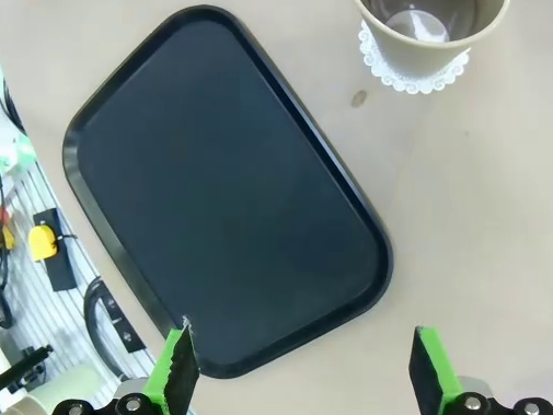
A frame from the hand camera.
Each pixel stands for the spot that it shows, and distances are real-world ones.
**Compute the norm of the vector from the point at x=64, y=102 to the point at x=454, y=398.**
around 48.9 cm

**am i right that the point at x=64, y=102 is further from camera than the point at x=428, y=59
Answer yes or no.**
yes

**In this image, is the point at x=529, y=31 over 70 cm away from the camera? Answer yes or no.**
no

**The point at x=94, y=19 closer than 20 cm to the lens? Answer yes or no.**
no

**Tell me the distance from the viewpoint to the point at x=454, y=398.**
around 8.8 cm

